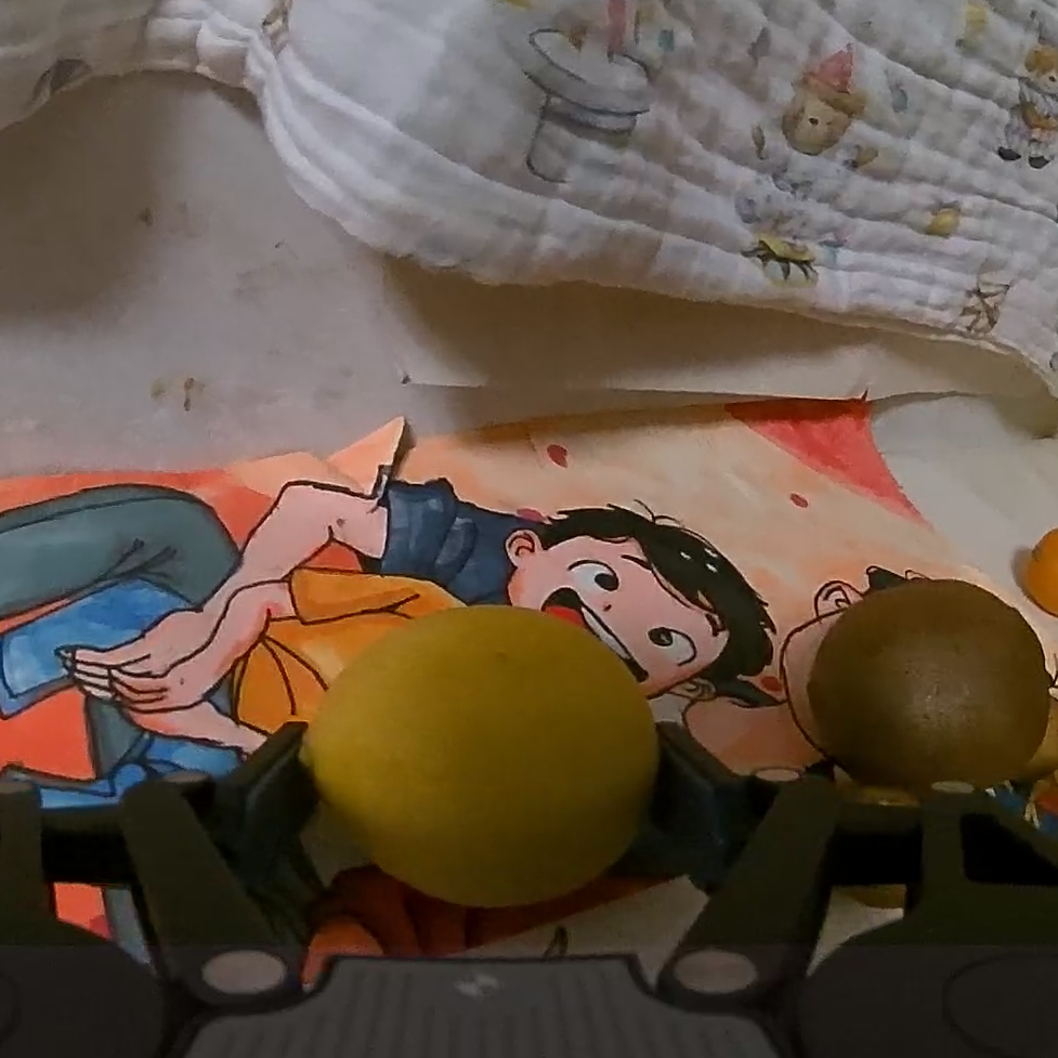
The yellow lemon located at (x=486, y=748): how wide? ~0.06 metres
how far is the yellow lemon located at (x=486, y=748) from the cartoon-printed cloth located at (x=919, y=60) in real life ~0.24 metres
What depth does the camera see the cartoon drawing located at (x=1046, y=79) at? ~0.21 metres
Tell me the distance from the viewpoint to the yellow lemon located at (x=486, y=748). ~0.13 metres
